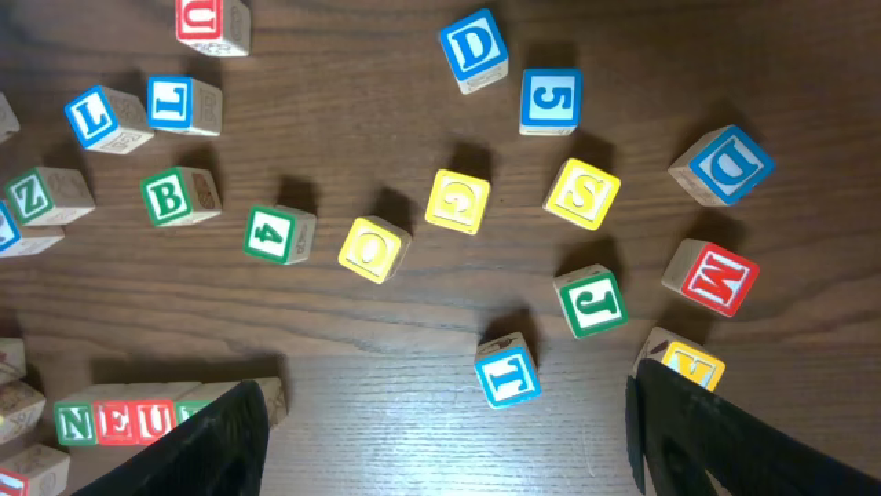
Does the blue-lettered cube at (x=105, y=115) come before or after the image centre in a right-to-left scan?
after
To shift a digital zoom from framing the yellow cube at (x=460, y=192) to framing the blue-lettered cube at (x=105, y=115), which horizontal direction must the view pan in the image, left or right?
left
